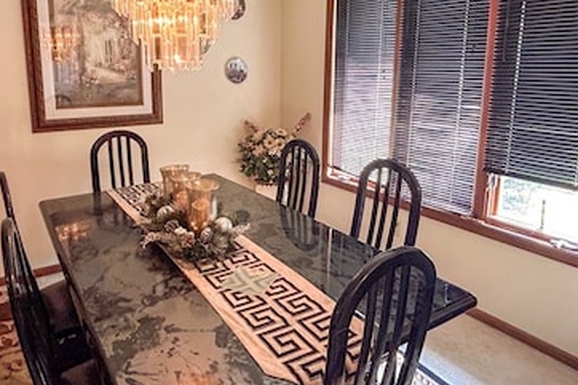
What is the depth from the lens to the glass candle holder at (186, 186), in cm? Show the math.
Edge pixels: (197, 171), (179, 211)
Real span across the line of sight ≈ 17.5 cm
Span in pixels = √((197 − 179)² + (211 − 171)²) = 44 px
Focal length ≈ 420 px
Depth = focal length × real span ÷ span in pixels = 420 × 17.5 ÷ 44 = 167.0 cm
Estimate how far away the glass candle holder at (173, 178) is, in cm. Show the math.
Edge pixels: (171, 164), (171, 196)
Real span across the line of sight ≈ 13.6 cm
Span in pixels = 196 − 164 = 32 px
Depth = focal length × real span ÷ span in pixels = 420 × 13.6 ÷ 32 = 178.5 cm
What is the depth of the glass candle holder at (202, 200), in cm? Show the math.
Edge pixels: (200, 177), (200, 231)
Real span across the line of sight ≈ 21.2 cm
Span in pixels = 231 − 177 = 54 px
Depth = focal length × real span ÷ span in pixels = 420 × 21.2 ÷ 54 = 164.9 cm
